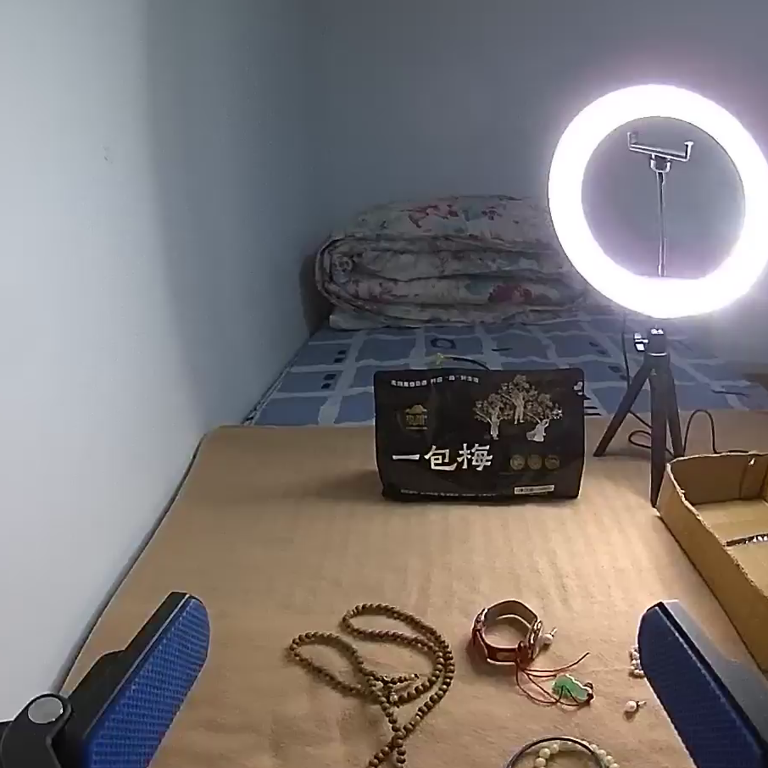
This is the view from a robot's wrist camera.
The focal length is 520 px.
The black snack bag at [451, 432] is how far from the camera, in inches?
about 22.9 inches

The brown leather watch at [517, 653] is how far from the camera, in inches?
about 15.1 inches

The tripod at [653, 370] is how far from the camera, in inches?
about 22.3 inches

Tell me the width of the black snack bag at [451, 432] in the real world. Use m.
about 0.147 meters

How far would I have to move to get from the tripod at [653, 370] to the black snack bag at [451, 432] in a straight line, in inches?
about 9.9 inches

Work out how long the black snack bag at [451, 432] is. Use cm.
about 23.5 centimeters

